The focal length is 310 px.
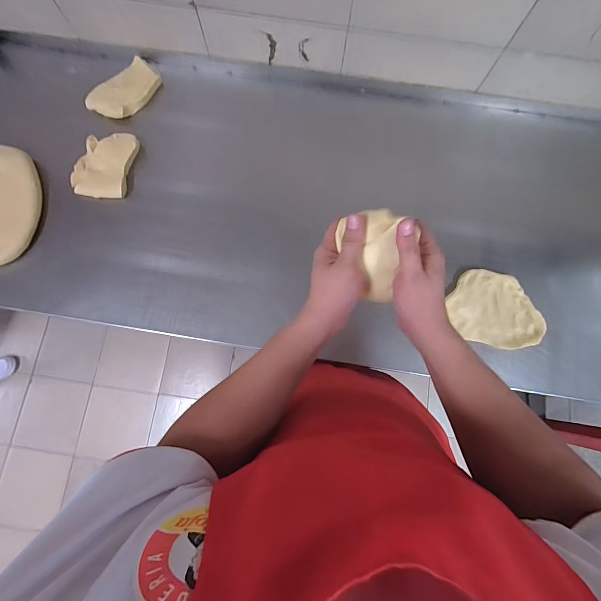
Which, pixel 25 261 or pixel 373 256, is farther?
pixel 25 261

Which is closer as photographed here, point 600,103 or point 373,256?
point 373,256

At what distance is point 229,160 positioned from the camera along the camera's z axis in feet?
2.774

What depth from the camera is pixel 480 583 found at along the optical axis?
5.26 inches

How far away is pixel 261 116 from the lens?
0.828 m

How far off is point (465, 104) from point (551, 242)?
14.33 inches

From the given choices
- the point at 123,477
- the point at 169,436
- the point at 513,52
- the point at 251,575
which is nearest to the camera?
the point at 251,575

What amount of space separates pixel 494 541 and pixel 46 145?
1277mm

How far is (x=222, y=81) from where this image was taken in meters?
0.765

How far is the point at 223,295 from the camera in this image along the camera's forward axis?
0.617 meters

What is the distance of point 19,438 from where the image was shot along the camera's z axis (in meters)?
1.398

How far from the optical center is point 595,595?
0.527 feet

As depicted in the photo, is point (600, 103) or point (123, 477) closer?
point (123, 477)

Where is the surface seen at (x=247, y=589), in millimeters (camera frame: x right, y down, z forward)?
(-26, 142, 151)

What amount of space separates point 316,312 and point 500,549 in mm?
242

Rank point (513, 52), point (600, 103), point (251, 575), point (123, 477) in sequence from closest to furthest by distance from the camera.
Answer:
point (251, 575), point (123, 477), point (513, 52), point (600, 103)

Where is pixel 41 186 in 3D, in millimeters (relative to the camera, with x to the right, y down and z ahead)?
(-551, -243, 654)

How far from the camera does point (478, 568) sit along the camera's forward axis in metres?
0.140

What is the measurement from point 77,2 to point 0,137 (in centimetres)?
47.6

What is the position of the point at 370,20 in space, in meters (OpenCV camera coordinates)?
(0.133, -0.535, 0.587)

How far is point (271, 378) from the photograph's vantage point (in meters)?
0.331

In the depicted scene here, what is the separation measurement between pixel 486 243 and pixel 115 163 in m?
0.795

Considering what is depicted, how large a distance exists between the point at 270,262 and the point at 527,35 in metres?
0.634
